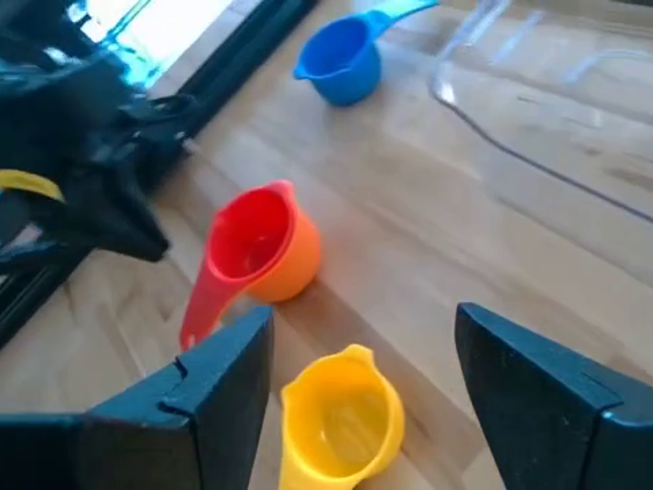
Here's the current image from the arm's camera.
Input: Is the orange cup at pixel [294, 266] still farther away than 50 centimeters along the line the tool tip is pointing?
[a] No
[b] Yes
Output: [a] No
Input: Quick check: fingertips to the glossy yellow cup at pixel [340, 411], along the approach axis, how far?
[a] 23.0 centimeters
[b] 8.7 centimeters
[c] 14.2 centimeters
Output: [c] 14.2 centimeters
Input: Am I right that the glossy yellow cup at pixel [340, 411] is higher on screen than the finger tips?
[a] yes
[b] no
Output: [b] no
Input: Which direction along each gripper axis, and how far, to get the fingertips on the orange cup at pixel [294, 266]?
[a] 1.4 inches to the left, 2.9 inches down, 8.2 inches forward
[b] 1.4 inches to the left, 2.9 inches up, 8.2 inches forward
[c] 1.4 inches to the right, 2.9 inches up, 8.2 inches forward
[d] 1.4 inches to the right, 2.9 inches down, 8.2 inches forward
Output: [a] 1.4 inches to the left, 2.9 inches down, 8.2 inches forward
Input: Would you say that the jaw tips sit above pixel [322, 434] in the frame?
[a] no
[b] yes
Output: [b] yes
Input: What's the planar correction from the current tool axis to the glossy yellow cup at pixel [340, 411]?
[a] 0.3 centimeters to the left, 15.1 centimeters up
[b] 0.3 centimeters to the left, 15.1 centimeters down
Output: [b] 0.3 centimeters to the left, 15.1 centimeters down
